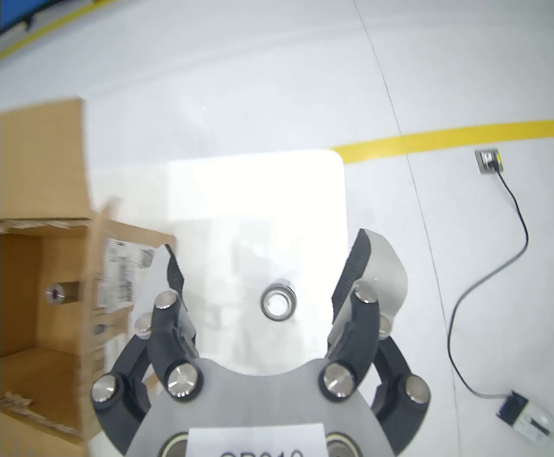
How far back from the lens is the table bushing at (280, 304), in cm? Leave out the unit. 23.6
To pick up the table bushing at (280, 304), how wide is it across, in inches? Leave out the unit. 1.6
